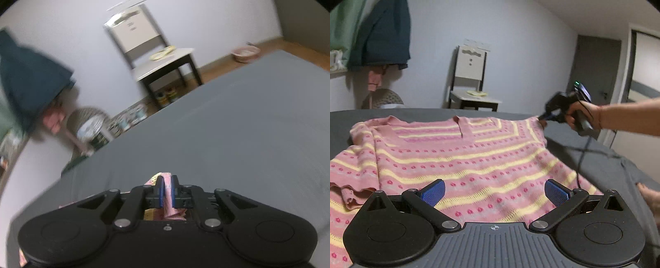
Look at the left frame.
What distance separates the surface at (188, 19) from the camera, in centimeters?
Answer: Approximately 106.0 cm.
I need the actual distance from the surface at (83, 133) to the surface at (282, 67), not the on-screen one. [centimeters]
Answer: Approximately 132.1 cm.
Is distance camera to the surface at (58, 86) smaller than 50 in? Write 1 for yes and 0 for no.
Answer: 1
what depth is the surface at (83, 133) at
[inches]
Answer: Approximately 44.9 in.
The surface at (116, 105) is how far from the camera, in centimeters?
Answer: Approximately 145.4 cm.
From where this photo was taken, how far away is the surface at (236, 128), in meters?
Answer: Approximately 0.236 m.
